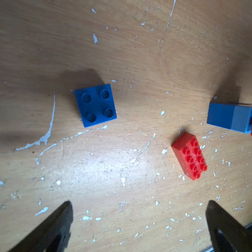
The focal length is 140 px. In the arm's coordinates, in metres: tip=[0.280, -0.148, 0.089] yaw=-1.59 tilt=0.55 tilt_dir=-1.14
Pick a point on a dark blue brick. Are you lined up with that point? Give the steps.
Dark blue brick: pixel (94, 105)
Where the gripper would land: (102, 158)
Gap right in the picture ≈ -0.009 m
Gap up in the picture ≈ 0.060 m
Picture right, in the arm's axes = (cos(yaw), sin(yaw)) = (cos(-1.59), sin(-1.59)) = (-0.019, -1.000)
Picture up, in the arm's axes = (-sin(yaw), cos(yaw)) = (1.000, -0.019)
Move = gap right × picture right + gap up × picture up = -0.009 × (-0.019, -1.000) + 0.060 × (1.000, -0.019) = (0.060, 0.008) m
Target = tip + move = (0.280, -0.148) + (0.060, 0.008) = (0.340, -0.140) m
Distance to move = √(0.060² + 0.008²) = 0.061 m
Lined up (within 0.02 m)? 0.061 ≥ 0.02, so no
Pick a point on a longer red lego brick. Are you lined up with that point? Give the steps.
Longer red lego brick: pixel (189, 156)
Where the gripper would land: (102, 158)
Gap right in the picture ≈ 0.119 m
Gap up in the picture ≈ -0.014 m
Picture right, in the arm's axes = (cos(yaw), sin(yaw)) = (cos(-1.59), sin(-1.59)) = (-0.019, -1.000)
Picture up, in the arm's axes = (-sin(yaw), cos(yaw)) = (1.000, -0.019)
Move = gap right × picture right + gap up × picture up = 0.119 × (-0.019, -1.000) + (-0.014) × (1.000, -0.019) = (-0.016, -0.119) m
Target = tip + move = (0.280, -0.148) + (-0.016, -0.119) = (0.264, -0.267) m
Distance to move = √((-0.016)² + (-0.119)²) = 0.120 m
Lined up (within 0.02 m)? 0.120 ≥ 0.02, so no
